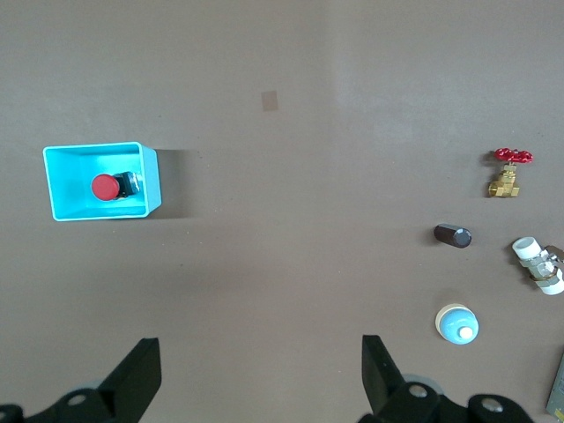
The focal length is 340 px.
Depth reading at the point at (48,230)? Give it in m.
Approx. 0.576 m
Please tell me the depth of the point at (376,301) as seen from the camera. Give it in m.
Approx. 0.579 m
For this image, determine the depth of the point at (504,322). Give it in m.
Approx. 0.579 m
Camera-to-point at (12,261) range? Give it in m.
Approx. 0.586 m
